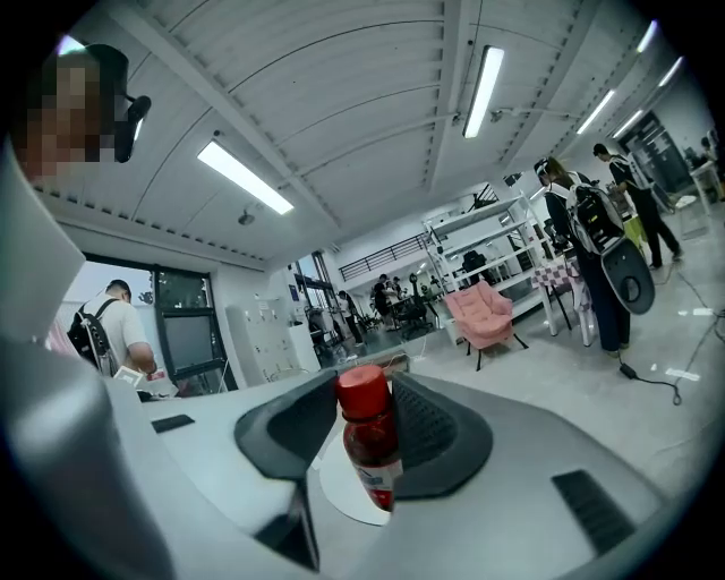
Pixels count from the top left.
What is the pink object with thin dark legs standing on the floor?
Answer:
It is an armchair.
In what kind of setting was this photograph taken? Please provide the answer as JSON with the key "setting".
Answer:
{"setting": "a large indoor workspace with white walls, ceiling lights and a shiny pale floor"}
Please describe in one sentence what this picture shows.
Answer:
A wide-angle view from a gripper shows a bottle with a red cap close to the jaws, with several people, shelving and a pink armchair in a bright indoor space behind it.
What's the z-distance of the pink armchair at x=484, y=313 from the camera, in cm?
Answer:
The camera sees the pink armchair at x=484, y=313 at a depth of 197 cm.
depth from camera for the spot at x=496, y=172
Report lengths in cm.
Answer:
The image puts the spot at x=496, y=172 at a depth of 281 cm.
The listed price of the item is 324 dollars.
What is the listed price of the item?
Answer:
324 dollars
